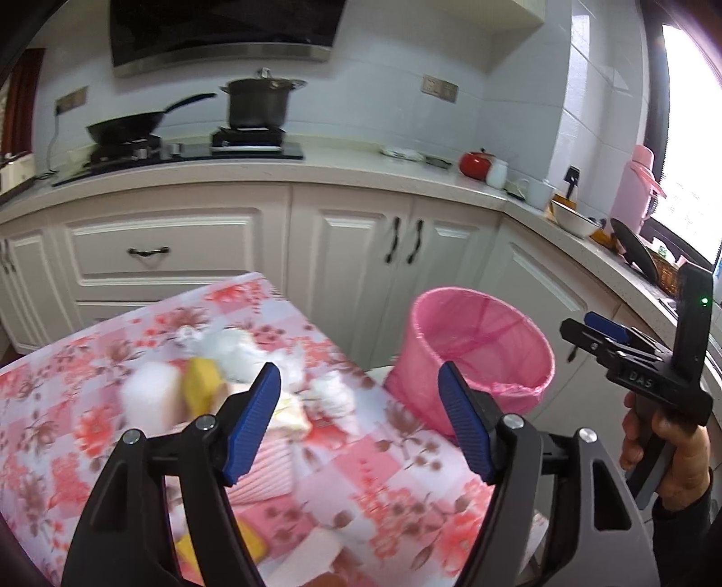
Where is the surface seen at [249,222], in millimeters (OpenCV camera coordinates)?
(-252, -171, 590)

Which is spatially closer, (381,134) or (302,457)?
(302,457)

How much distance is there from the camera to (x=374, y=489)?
0.768ft

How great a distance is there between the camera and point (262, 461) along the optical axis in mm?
193

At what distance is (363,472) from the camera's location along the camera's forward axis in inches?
9.78

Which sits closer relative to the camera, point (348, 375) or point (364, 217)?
point (348, 375)

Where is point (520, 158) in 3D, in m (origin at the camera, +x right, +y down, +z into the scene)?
(0.624, -0.538, 0.854)

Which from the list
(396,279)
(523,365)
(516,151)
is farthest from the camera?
(516,151)

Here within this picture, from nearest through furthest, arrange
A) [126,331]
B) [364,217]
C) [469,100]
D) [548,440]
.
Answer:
1. [548,440]
2. [126,331]
3. [364,217]
4. [469,100]

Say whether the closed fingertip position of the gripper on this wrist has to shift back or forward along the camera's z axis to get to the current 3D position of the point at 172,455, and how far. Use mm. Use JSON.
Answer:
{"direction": "back", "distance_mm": 68}

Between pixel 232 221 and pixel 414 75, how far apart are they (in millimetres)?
990

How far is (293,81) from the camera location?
585mm

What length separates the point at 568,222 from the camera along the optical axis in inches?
19.85

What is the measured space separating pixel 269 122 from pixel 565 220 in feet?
2.70

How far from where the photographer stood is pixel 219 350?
275 millimetres

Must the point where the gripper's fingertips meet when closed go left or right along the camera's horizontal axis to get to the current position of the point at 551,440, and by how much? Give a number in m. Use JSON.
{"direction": "right", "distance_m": 0.067}

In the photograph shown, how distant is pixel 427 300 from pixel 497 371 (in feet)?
0.69

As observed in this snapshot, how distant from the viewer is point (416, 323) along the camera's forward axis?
356 millimetres

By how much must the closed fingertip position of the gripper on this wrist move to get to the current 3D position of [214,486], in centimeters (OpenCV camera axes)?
(-3.8, 1.5, -7.8)

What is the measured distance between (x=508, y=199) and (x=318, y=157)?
542mm

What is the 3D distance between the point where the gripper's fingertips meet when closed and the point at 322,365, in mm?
246

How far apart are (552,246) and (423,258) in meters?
0.36

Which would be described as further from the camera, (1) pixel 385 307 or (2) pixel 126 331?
(1) pixel 385 307

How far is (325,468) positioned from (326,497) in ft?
0.11

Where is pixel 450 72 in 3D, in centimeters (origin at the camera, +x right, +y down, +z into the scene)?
(40.9, -100.9, 89.8)

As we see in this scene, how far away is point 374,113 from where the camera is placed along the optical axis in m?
0.98

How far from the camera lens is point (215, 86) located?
2.446 feet
